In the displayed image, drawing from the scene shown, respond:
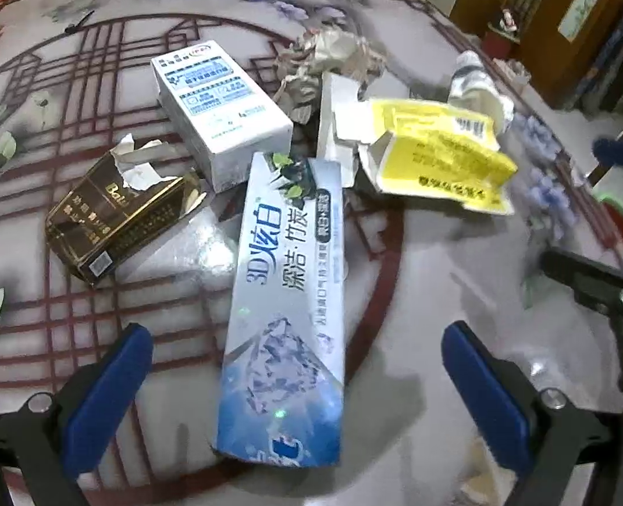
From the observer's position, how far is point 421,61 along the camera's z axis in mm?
328

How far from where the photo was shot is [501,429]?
72 millimetres

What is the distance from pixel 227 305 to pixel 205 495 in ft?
0.325

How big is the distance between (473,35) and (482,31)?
0.300 ft

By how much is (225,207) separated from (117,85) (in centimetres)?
15.7

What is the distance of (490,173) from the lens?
22.3 centimetres

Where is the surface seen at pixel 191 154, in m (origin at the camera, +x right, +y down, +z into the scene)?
(-0.078, -0.063, 0.217)

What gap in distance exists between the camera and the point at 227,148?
17.8 cm

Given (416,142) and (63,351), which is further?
(416,142)

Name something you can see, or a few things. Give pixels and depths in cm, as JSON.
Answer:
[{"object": "toothpaste box", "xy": [284, 319], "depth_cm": 14.3}]

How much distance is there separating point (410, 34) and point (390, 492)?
440 mm

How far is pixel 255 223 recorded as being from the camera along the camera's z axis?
161 mm

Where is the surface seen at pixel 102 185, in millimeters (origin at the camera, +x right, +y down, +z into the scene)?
(-117, -36, 173)

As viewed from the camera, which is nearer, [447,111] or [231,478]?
[231,478]

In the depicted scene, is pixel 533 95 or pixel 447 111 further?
pixel 533 95

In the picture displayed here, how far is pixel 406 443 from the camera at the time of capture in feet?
0.530

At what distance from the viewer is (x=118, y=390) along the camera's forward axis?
0.085 m

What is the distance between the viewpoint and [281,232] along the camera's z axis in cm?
16.1
